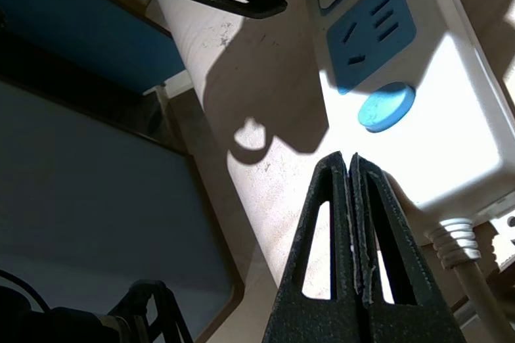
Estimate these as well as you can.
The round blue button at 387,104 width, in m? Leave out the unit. 0.019
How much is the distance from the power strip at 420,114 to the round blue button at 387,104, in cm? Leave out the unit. 1.1
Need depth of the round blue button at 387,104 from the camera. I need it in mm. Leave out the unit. 135
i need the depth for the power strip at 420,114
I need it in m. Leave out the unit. 0.128
